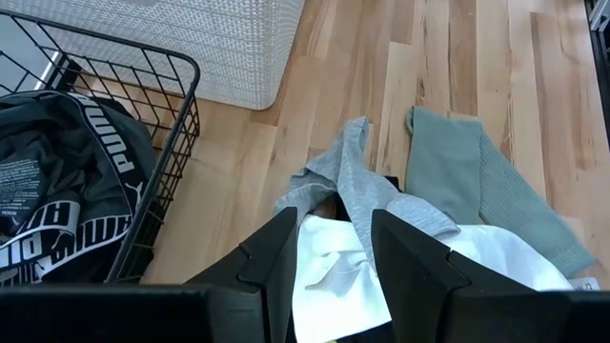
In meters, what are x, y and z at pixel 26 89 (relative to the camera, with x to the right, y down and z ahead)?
(-0.344, -0.104, 0.374)

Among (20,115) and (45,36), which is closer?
(20,115)

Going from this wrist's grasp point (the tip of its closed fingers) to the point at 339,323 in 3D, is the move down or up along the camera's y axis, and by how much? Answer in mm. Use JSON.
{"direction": "down", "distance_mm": 108}

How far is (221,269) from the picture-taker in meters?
0.065

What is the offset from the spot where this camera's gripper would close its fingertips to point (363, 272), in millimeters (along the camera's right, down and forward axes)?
(44, 75, 186)

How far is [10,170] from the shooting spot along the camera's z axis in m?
0.228

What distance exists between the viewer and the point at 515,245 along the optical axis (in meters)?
0.314

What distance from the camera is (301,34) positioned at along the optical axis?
45.4 centimetres

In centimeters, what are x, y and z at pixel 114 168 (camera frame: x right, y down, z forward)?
(-16.1, -0.5, 25.7)

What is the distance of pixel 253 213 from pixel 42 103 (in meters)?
0.217

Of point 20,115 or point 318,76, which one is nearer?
point 20,115

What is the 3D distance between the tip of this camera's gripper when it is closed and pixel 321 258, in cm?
21.6

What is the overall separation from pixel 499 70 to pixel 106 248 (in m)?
0.545

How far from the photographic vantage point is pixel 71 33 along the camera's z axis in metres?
0.320

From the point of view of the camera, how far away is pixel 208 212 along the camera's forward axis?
1.176ft

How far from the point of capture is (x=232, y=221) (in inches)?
14.06

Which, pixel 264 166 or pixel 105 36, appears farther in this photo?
pixel 264 166

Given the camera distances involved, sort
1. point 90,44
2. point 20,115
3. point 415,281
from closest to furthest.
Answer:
point 415,281 → point 20,115 → point 90,44

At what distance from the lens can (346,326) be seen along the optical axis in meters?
0.258

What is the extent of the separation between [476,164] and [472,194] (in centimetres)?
4.3

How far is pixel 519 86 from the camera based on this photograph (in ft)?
1.472

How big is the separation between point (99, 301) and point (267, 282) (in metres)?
0.031

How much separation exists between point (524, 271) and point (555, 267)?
4.1 centimetres

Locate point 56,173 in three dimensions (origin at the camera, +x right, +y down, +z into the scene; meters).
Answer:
(-0.208, 0.000, 0.253)

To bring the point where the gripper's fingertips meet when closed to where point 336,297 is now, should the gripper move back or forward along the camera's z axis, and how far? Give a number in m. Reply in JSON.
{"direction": "forward", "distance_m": 0.163}

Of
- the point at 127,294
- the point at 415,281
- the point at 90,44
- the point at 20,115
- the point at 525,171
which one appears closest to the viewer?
the point at 127,294

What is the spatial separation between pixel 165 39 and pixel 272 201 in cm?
20.2
